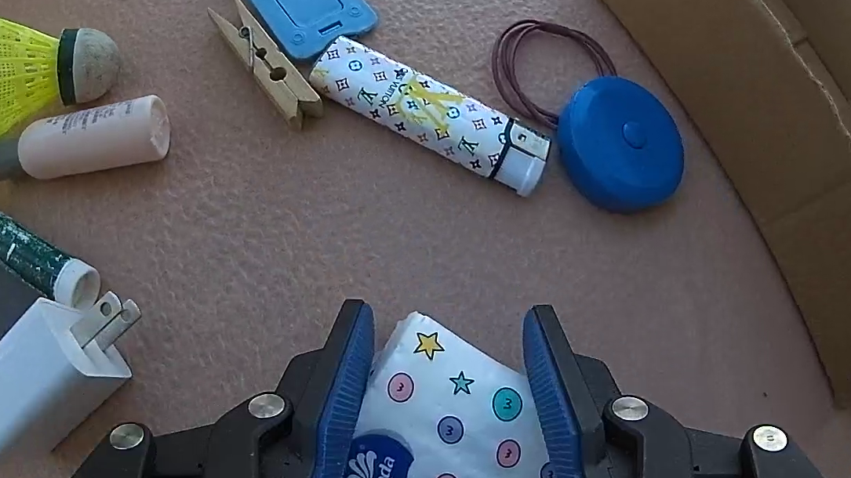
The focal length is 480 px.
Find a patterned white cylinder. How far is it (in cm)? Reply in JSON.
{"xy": [430, 116], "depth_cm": 15.0}
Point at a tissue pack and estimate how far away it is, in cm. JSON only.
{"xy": [470, 468], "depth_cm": 9.8}
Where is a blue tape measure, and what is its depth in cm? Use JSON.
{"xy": [623, 147], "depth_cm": 15.6}
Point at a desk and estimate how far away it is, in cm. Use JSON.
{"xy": [305, 249], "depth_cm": 13.6}
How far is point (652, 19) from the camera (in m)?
0.180
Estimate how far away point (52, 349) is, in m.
0.078
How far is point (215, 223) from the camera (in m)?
0.133
